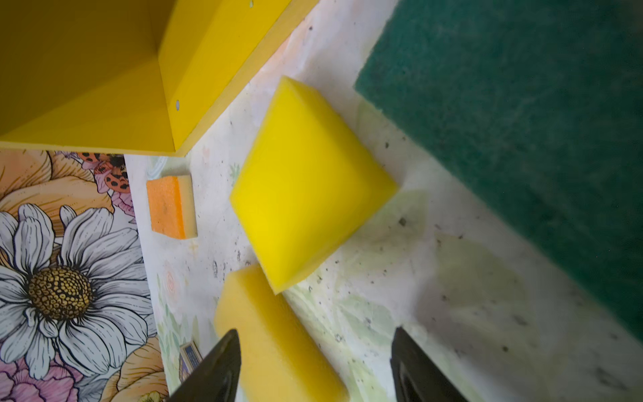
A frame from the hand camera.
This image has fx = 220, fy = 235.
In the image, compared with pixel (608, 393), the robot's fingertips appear higher.
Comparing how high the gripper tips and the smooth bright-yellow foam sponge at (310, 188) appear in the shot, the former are lower.
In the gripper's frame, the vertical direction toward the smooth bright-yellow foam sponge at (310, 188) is up.
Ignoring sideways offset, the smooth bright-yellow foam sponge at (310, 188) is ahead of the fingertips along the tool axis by 3.3 cm.
